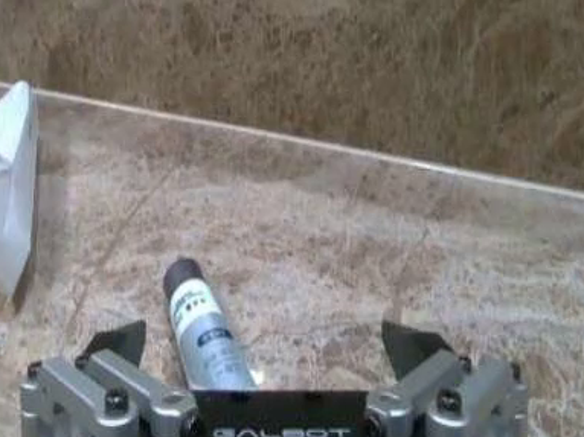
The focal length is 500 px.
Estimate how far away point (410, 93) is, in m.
0.329
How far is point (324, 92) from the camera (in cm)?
34.9
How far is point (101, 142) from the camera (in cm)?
37.5
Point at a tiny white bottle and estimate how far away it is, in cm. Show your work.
Location: (202, 332)
Edges: (175, 341), (226, 319)
Size in pixels = sqrt((226 - 175)^2 + (341 - 319)^2) = 56 px
Physical size ≈ 2.4 cm
Depth = focal length * physical size / size in pixels = 500 * 2.4 / 56 = 21.4 cm
